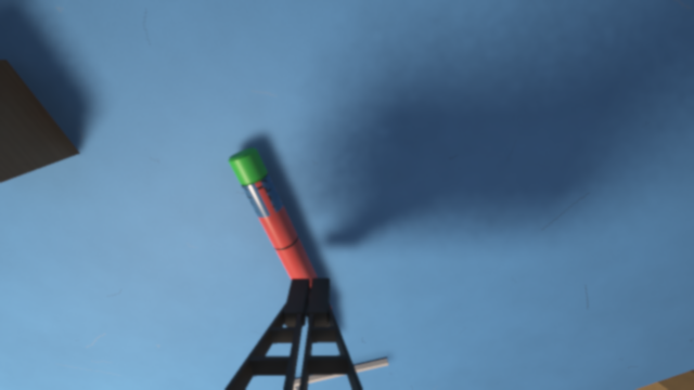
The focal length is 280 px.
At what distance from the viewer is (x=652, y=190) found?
0.456ft

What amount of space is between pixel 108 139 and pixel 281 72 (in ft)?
0.28

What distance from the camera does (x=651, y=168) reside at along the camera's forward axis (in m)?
0.13

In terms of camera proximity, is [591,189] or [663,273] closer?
[591,189]

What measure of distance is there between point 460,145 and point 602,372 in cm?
21.6

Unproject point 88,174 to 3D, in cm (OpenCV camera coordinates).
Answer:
(-12.2, -0.9, 13.2)

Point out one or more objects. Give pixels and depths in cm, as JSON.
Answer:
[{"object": "marker", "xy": [271, 212], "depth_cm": 12.8}, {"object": "hex key", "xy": [358, 365], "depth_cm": 19.4}]

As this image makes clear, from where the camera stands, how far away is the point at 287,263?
141 mm

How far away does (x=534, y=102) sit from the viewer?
12.0cm

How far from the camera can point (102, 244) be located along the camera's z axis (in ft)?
0.49

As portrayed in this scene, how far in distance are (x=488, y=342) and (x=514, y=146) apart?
0.14 meters

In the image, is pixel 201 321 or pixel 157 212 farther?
pixel 201 321

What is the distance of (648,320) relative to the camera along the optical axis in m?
0.18

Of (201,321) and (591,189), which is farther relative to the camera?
(201,321)

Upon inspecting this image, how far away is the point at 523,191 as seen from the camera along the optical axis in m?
0.14

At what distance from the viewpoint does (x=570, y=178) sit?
13.6 cm

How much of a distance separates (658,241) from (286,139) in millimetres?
205

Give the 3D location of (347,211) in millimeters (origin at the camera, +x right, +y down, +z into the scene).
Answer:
(0, 9, 142)
